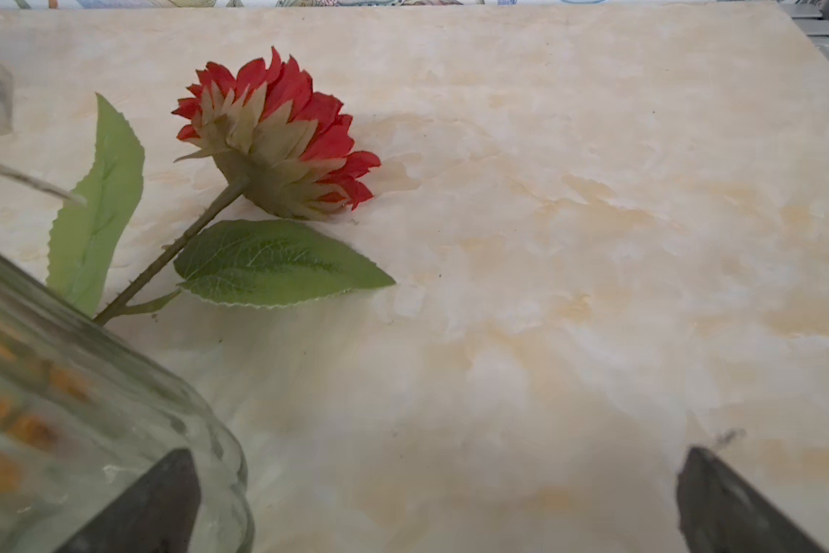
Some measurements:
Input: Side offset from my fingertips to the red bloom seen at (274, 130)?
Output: 7.2 cm left
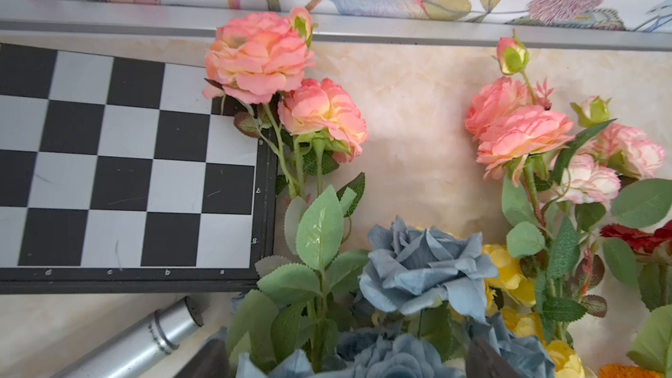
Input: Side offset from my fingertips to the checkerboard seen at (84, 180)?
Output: 18.2 cm left
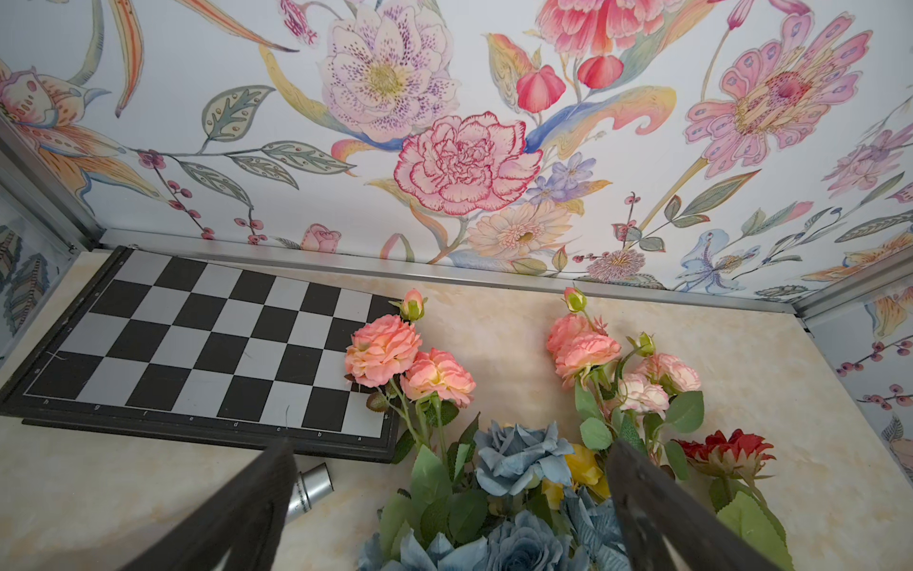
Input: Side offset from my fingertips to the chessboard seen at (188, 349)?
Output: 24.8 cm left
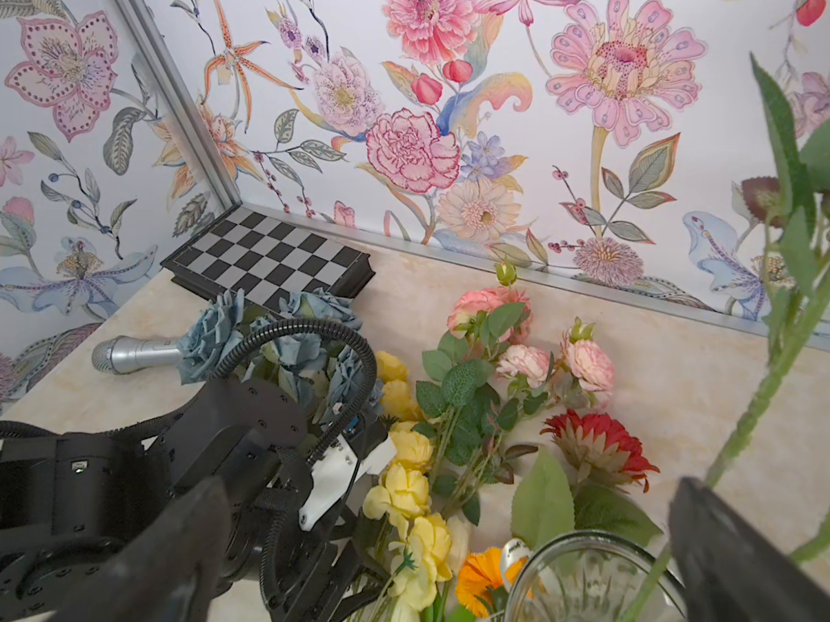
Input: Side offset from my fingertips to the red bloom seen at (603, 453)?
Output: 14.2 cm right
